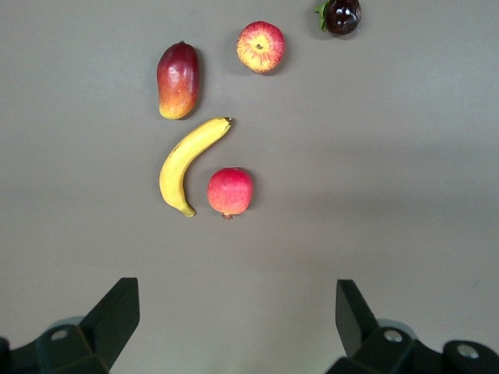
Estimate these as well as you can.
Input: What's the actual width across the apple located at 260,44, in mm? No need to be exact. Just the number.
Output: 71
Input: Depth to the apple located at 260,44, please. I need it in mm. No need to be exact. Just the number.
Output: 501
